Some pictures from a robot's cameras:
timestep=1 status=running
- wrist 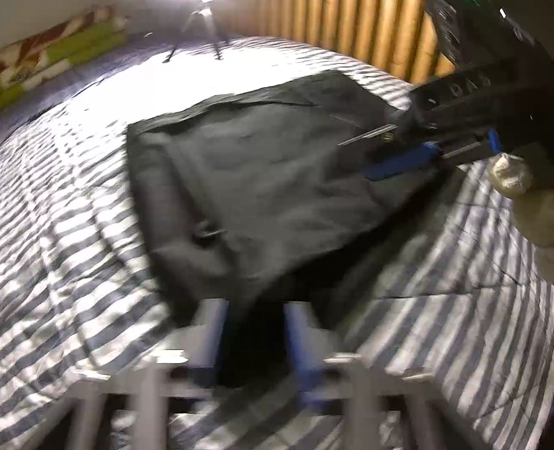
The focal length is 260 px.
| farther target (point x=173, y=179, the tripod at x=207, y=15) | tripod at x=207, y=15 |
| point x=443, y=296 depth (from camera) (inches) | 7.0 |
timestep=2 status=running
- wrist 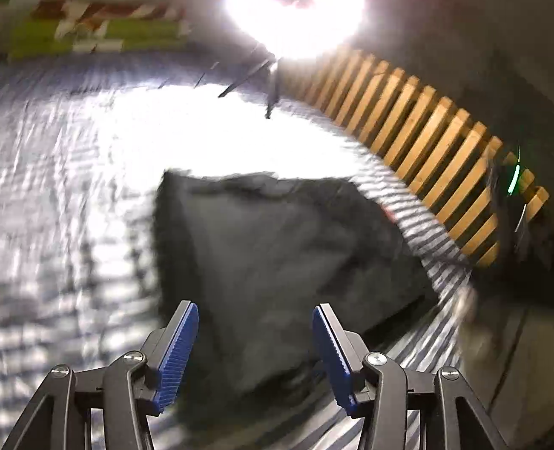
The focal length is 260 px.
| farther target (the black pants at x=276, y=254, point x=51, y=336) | black pants at x=276, y=254 |
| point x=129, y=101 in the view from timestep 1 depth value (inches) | 14.5 |
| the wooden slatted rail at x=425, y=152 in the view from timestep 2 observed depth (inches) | 22.7 |
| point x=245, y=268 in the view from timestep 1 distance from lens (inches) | 6.6 |
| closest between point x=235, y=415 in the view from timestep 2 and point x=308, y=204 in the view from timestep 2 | point x=235, y=415 in the view from timestep 2 |
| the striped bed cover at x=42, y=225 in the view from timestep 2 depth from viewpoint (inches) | 7.3 |
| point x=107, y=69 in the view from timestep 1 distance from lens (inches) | 22.1 |
